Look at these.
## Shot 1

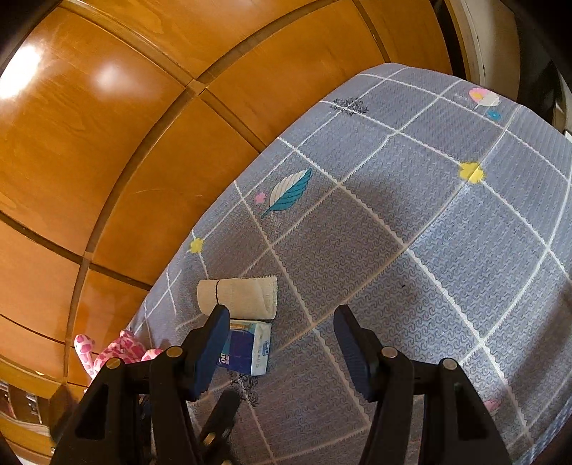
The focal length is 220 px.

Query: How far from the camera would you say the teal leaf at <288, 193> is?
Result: 26.5 cm.
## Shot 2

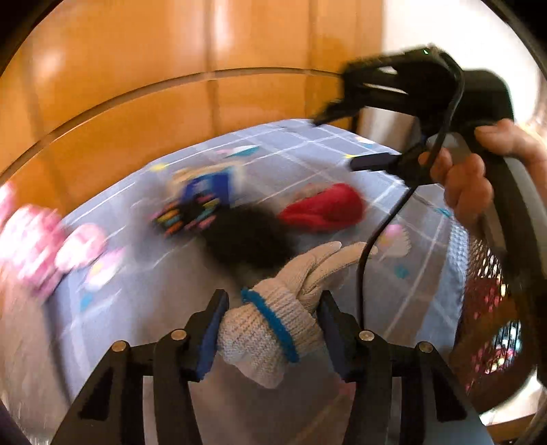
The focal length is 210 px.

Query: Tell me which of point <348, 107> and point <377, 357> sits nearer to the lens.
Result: Point <377, 357>.
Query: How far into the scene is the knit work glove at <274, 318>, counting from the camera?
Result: 8.6 cm.
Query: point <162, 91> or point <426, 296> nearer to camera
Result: Point <426, 296>.
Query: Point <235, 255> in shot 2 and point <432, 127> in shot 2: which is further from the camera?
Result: Point <235, 255> in shot 2.
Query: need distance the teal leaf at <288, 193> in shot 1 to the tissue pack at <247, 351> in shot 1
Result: 18.6 cm.
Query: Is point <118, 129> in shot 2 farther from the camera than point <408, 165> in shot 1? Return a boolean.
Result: True
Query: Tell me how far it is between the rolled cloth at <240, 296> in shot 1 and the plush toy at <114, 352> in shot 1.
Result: 26.3 cm.
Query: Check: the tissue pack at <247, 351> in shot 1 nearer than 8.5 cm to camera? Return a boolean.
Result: False
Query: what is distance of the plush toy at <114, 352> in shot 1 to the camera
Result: 24.8 cm.
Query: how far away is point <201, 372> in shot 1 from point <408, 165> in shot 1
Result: 23.4 cm.
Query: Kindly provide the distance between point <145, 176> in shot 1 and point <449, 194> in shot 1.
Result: 40.7 cm.
